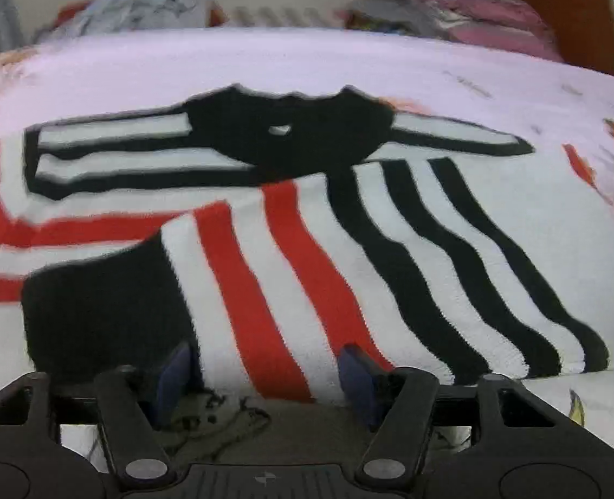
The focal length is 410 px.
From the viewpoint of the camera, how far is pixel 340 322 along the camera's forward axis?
15.0 centimetres

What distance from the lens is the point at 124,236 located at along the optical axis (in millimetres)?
175

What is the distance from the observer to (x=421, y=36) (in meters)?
0.978

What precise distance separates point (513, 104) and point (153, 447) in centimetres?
42.3

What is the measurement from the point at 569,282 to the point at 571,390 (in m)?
0.067

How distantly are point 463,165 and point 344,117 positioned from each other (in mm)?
86

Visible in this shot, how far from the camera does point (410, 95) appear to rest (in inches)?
12.81

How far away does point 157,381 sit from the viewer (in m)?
0.096

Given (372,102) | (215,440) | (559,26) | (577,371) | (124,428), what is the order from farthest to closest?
(559,26), (372,102), (577,371), (215,440), (124,428)

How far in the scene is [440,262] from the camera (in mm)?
179

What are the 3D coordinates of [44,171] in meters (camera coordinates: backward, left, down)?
(-0.197, 0.152, -0.047)

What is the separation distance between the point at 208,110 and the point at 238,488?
246 millimetres

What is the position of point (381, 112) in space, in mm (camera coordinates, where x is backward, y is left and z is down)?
(-279, -55, -99)

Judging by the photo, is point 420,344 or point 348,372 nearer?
point 348,372

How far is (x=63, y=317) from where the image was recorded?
0.136 metres

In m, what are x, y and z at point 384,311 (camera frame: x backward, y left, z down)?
(-0.156, -0.031, 0.024)

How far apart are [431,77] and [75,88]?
329 millimetres

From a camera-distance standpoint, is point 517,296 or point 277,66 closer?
point 517,296

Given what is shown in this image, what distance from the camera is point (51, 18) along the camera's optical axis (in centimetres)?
131.0

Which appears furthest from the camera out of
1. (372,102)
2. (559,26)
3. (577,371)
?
(559,26)

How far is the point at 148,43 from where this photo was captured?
0.355 metres

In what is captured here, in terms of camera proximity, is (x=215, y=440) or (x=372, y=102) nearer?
(x=215, y=440)

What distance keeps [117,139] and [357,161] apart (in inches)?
5.87
